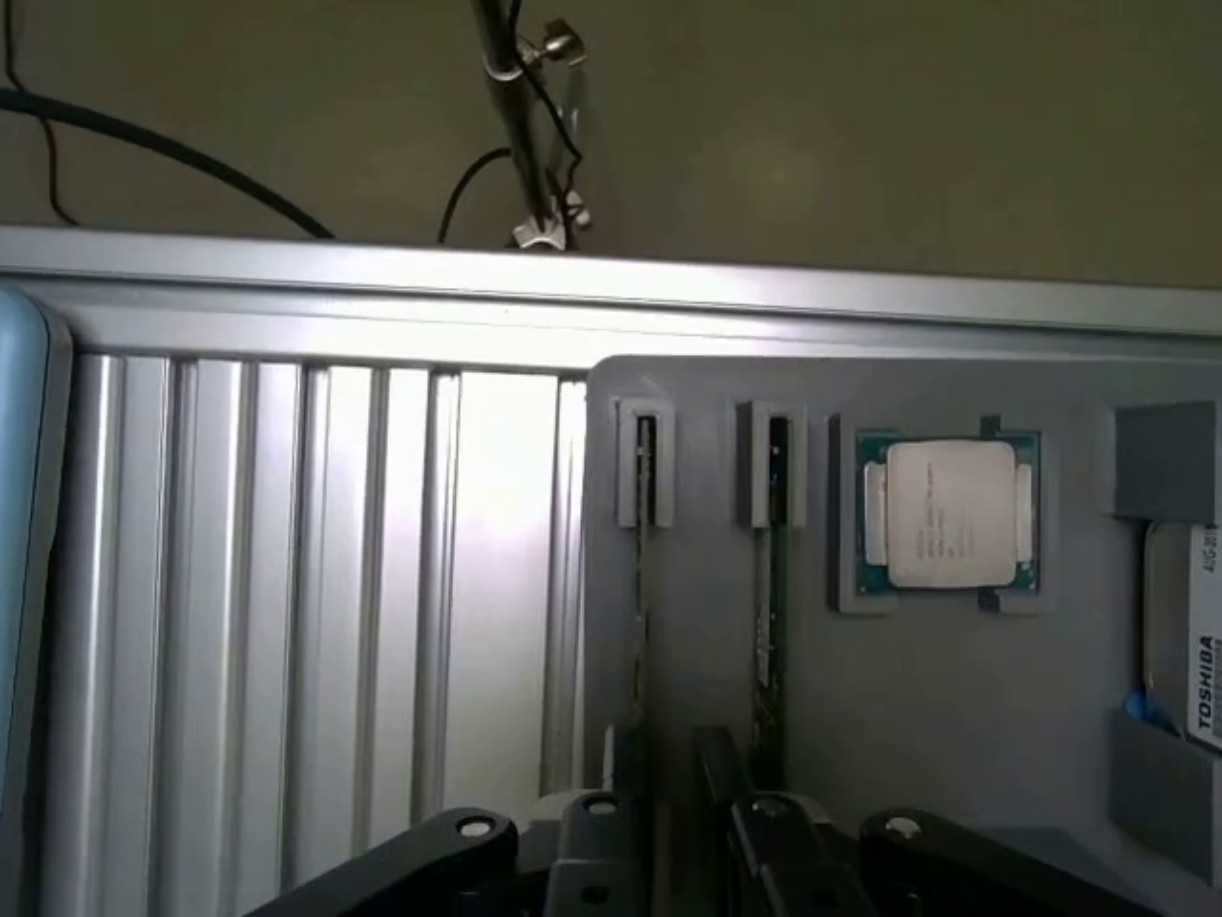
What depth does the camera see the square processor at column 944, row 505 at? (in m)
roughly 0.212 m
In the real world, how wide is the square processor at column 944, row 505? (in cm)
roughly 5.2 cm
